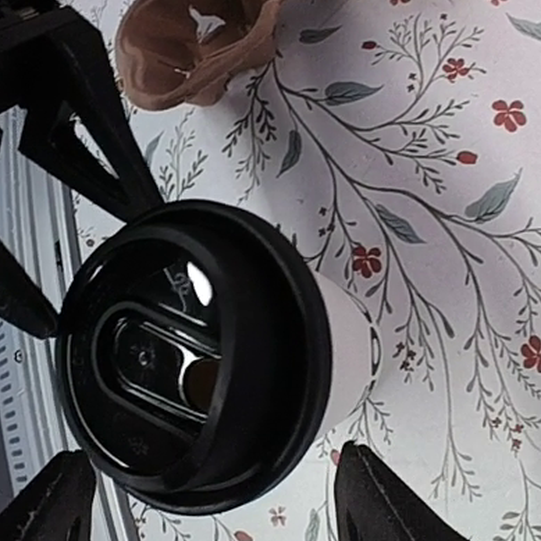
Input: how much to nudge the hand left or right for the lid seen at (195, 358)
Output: Left: 0.004 m.
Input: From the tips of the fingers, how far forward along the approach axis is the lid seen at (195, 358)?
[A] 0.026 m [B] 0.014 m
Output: [A]
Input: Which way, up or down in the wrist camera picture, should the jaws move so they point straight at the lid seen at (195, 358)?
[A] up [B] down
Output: [A]
